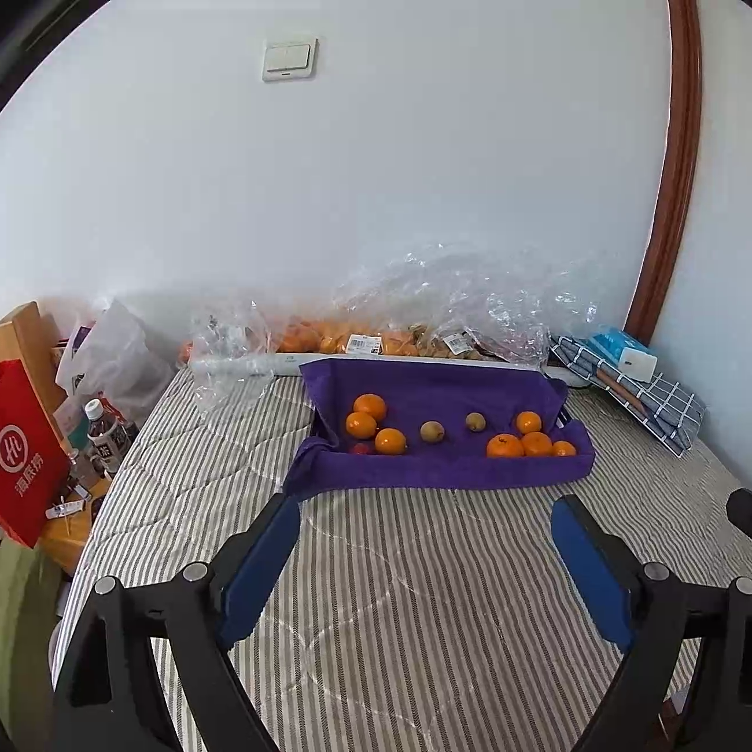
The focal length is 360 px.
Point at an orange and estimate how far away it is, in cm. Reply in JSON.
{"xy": [504, 445], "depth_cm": 38.4}
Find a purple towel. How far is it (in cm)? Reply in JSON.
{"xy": [420, 393], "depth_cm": 51.3}
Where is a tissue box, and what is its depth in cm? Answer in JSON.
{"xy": [619, 348], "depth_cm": 58.7}
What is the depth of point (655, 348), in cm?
73.6
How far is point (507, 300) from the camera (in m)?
0.60
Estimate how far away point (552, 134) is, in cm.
50.7
